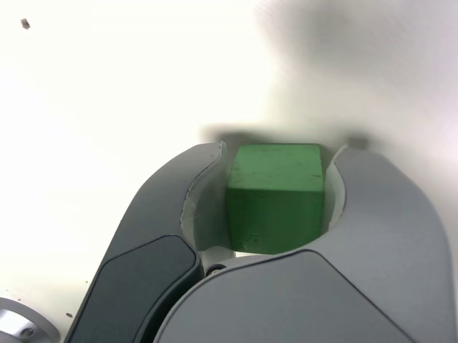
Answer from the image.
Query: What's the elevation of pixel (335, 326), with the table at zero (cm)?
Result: 10.5 cm
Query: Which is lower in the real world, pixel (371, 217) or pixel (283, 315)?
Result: pixel (371, 217)
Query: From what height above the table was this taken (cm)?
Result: 13.5 cm
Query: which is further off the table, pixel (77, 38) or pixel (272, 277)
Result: pixel (272, 277)
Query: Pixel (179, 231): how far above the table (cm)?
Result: 8.5 cm
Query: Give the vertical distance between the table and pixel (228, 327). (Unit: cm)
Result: 10.8 cm
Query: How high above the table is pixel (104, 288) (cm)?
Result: 10.3 cm
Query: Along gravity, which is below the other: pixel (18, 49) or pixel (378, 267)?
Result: pixel (18, 49)
